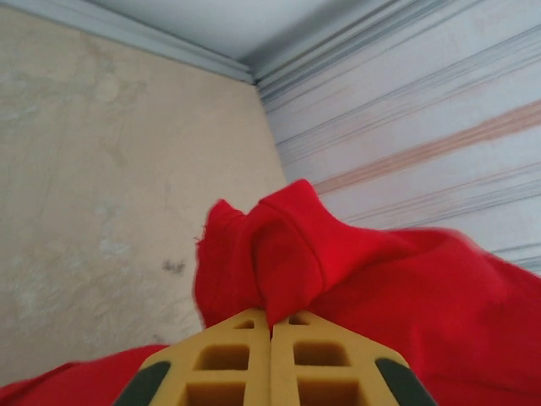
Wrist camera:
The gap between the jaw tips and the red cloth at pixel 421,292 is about 5 centimeters.
